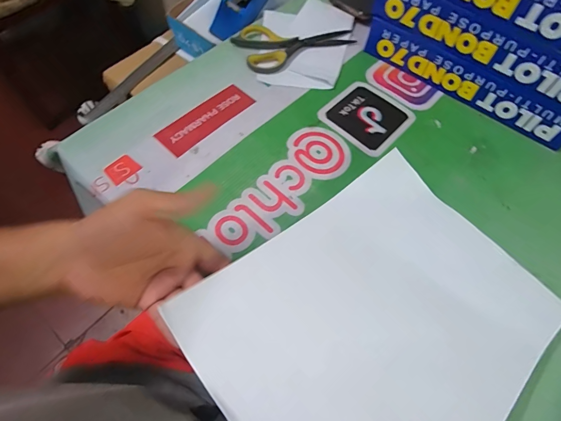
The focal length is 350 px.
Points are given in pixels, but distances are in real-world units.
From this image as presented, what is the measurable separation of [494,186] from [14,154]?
5.135 ft

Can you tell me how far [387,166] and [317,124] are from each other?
0.114m

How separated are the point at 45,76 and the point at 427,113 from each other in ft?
4.495

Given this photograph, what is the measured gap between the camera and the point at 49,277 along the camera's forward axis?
0.256 m

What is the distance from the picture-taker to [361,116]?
1.414ft

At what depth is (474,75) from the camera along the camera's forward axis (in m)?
0.417

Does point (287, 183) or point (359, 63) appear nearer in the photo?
point (287, 183)

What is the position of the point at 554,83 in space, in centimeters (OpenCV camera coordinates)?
(29.1, -13.5, 36.7)

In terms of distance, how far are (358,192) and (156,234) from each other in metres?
0.193

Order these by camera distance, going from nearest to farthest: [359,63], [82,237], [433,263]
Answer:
1. [82,237]
2. [433,263]
3. [359,63]

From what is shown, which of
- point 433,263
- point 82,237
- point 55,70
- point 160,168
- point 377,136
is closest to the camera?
point 82,237

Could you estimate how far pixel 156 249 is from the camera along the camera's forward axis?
0.285 m

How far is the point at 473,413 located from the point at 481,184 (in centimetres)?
24.5

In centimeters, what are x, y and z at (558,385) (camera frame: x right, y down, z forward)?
(24.0, 15.1, 29.9)

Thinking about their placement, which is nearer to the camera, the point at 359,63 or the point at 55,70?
the point at 359,63

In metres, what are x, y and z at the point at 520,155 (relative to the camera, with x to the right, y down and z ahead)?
(0.283, -0.064, 0.408)

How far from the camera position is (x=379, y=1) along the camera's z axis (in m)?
0.430

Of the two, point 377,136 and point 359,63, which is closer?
point 377,136

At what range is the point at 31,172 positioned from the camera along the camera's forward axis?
1360 mm

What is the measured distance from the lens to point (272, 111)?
429mm

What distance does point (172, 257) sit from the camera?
0.967 feet

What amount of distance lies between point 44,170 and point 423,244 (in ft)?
5.001

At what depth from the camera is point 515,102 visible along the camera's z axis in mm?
407
